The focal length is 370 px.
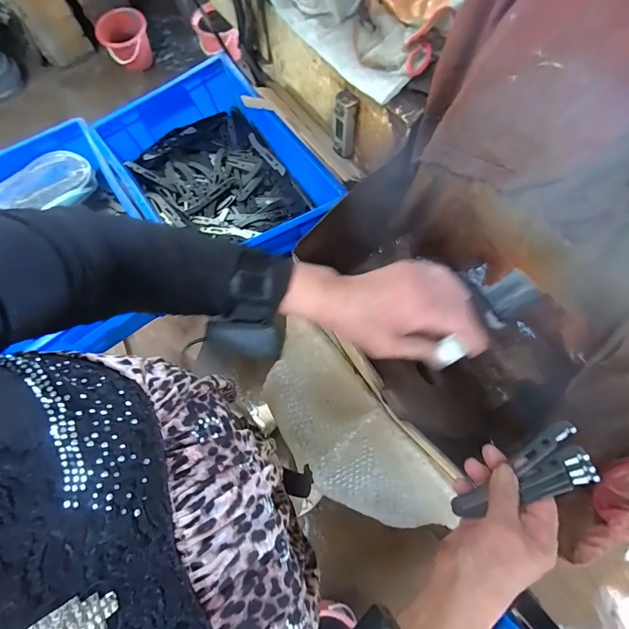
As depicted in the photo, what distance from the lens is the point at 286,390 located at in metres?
0.64

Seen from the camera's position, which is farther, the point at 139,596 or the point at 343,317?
the point at 343,317

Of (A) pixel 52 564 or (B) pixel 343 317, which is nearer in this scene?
(A) pixel 52 564

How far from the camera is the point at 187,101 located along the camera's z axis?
72.2cm

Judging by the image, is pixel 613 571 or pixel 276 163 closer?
pixel 276 163

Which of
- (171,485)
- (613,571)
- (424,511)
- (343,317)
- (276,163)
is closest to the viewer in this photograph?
(171,485)

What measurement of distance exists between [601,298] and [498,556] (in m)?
0.28

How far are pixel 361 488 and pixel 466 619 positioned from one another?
32.7 cm

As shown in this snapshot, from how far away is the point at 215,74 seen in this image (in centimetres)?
72.5

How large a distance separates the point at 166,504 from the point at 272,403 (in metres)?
0.47

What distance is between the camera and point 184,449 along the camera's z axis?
0.20m

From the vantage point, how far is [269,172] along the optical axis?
740 mm

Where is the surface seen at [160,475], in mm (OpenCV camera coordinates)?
(-80, 84, 190)

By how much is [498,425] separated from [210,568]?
19.74 inches

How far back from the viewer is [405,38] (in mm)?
475

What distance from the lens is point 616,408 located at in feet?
1.38

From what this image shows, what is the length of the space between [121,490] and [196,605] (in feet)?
0.21

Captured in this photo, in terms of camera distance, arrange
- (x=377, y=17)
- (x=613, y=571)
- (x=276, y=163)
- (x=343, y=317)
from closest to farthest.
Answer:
1. (x=343, y=317)
2. (x=377, y=17)
3. (x=276, y=163)
4. (x=613, y=571)

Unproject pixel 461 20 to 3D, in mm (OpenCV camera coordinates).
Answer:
(160, -319, 397)

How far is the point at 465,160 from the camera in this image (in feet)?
1.37

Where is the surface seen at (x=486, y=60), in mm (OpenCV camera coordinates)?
(173, -255, 366)

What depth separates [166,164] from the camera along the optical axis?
732 millimetres

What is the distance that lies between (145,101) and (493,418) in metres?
0.83
